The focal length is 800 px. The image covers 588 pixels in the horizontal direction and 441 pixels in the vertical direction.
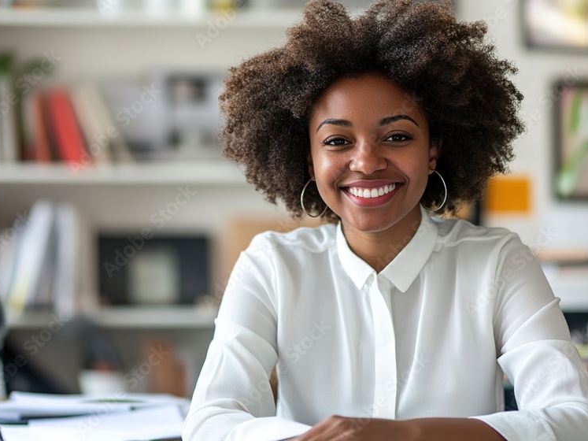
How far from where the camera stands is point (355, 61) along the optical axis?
3.92ft

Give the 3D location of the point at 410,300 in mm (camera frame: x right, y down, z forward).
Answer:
(180, 123, 1229)

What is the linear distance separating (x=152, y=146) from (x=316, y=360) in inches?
68.7

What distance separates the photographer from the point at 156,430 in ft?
3.97

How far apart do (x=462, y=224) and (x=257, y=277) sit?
35 cm

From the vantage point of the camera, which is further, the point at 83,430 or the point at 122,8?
the point at 122,8

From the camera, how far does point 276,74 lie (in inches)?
49.8

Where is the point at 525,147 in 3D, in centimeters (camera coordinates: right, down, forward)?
(82, -26, 281)

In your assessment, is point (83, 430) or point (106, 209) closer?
point (83, 430)

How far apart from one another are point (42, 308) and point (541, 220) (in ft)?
5.72

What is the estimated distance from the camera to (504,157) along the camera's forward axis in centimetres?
136

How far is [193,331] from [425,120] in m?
1.90

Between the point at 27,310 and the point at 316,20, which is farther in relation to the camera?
the point at 27,310

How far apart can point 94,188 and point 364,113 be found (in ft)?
6.37

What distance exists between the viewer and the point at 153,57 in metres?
2.88

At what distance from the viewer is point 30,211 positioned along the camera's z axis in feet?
9.43

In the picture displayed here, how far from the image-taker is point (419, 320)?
47.4 inches

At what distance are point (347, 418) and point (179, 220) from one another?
202cm

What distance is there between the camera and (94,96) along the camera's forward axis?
272 centimetres

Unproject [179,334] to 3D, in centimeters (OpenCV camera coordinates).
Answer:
(-42, 41, 293)

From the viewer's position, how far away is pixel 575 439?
1008 millimetres
